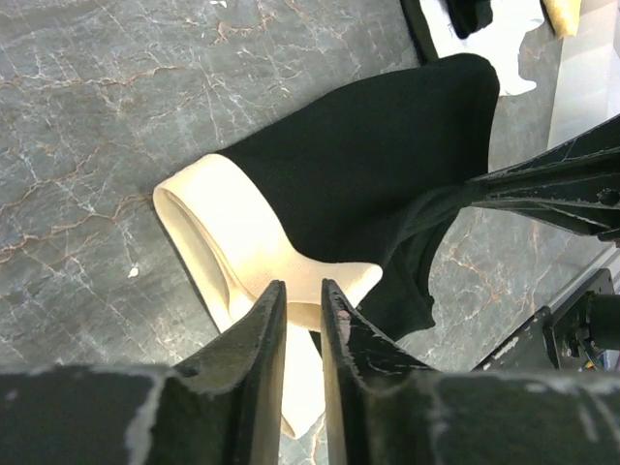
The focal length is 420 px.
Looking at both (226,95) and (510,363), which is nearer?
(226,95)

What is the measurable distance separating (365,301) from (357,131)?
4.24 inches

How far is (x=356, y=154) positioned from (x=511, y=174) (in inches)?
3.60

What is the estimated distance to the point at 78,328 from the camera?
17.1cm

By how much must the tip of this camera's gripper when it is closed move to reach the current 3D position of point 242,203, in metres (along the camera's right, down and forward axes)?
(-0.029, -0.033, 0.051)

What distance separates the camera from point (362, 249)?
22.3 centimetres

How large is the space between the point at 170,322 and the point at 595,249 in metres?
0.562

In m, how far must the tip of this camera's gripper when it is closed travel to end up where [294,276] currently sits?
0.058

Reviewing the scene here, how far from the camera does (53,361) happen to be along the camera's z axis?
164mm

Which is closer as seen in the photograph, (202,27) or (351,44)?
(202,27)

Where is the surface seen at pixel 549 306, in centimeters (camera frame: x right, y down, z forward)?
(25.6, 7.9, 44.5)

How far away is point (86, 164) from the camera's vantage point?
0.584 ft

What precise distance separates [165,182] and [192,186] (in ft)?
0.041

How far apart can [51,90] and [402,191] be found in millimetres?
200

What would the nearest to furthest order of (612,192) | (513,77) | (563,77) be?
1. (612,192)
2. (513,77)
3. (563,77)

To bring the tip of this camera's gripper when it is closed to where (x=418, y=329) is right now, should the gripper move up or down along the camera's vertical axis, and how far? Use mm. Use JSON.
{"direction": "down", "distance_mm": 47}

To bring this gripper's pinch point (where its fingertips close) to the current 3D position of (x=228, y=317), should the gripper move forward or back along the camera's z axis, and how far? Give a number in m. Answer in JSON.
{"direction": "forward", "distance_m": 0.060}

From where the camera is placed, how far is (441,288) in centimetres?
32.7

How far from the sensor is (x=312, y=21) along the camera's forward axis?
268 mm

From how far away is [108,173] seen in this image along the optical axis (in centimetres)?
18.3

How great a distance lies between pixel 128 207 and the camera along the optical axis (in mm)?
187

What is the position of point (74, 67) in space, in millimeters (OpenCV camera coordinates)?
(-102, -71, 178)

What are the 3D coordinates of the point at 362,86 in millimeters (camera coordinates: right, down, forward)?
(35, -96, 275)

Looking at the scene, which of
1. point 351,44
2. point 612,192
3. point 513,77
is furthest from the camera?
point 513,77

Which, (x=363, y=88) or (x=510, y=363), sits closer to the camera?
(x=363, y=88)

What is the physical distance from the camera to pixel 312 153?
0.246 meters

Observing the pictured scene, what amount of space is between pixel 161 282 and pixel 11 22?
0.400ft
